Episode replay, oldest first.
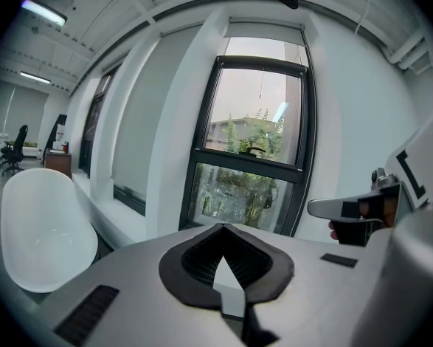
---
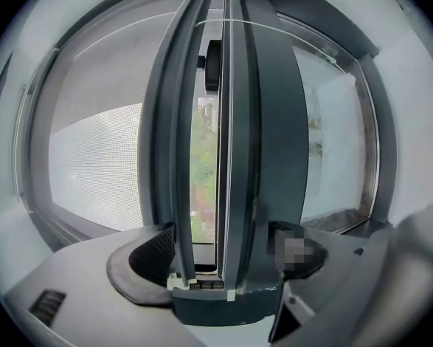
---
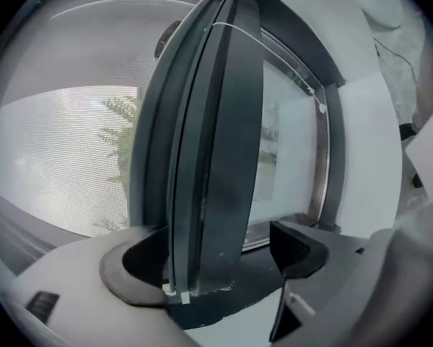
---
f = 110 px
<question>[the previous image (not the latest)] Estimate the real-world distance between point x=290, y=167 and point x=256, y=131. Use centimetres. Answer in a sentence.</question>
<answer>My estimate is 4.4 cm.</answer>
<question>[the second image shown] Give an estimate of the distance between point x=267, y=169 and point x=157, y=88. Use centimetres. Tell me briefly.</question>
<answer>Looks like 11.1 cm.</answer>
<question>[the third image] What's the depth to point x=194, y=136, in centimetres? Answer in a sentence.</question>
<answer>I'd estimate 7.9 cm.</answer>
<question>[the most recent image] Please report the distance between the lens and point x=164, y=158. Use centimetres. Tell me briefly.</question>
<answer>7.6 cm from the camera.</answer>
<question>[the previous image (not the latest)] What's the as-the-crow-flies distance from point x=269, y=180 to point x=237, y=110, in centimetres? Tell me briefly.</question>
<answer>6.3 cm or so.</answer>
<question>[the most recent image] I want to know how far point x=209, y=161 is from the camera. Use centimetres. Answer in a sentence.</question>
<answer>I'd say 9.0 cm.</answer>
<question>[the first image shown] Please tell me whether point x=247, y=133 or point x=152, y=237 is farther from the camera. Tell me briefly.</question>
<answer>Point x=247, y=133.</answer>
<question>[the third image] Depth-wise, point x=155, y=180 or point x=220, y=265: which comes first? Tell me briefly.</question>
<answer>Point x=155, y=180, it seems.</answer>
